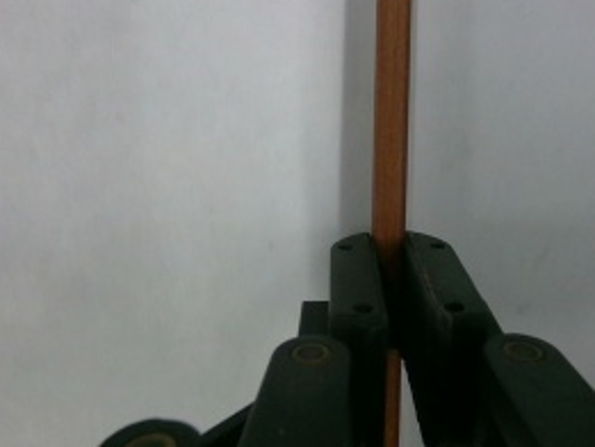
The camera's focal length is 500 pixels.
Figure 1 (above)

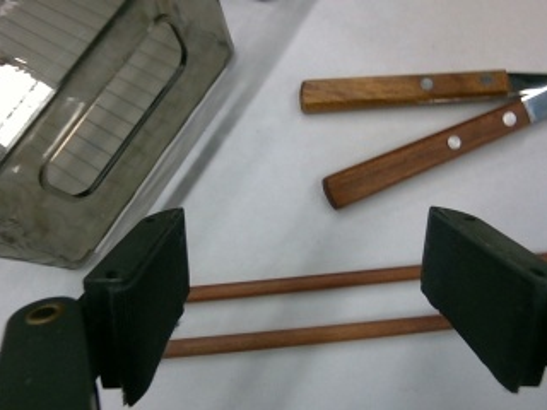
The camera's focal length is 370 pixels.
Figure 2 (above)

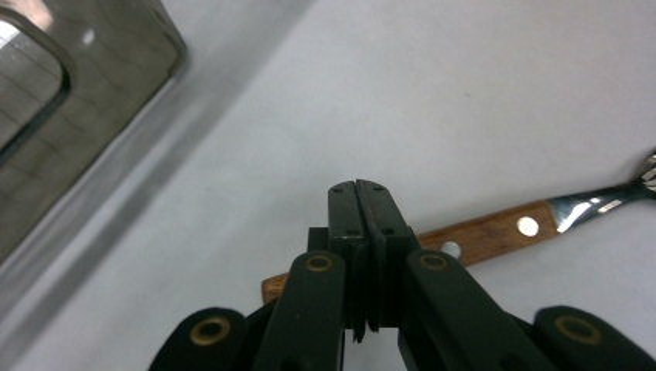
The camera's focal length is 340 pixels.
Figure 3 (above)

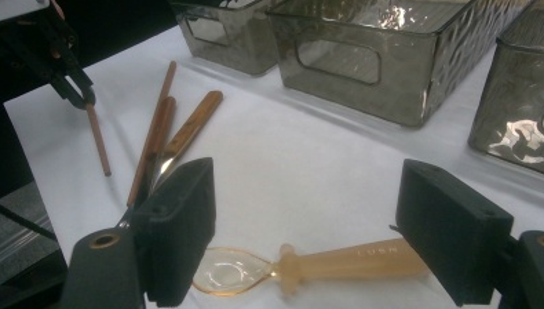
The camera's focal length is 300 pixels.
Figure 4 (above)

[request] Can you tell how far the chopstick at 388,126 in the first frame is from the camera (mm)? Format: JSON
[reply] {"answer_mm": 97}
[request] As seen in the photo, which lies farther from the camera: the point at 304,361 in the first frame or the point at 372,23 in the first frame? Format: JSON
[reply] {"answer": "point at 372,23 in the first frame"}
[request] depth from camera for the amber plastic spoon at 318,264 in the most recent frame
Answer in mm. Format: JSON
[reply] {"answer_mm": 158}
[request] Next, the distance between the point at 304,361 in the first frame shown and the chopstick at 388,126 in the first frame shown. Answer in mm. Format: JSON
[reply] {"answer_mm": 52}
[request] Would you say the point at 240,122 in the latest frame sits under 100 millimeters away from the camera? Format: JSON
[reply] {"answer": false}
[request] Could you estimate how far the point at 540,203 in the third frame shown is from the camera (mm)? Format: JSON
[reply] {"answer_mm": 118}
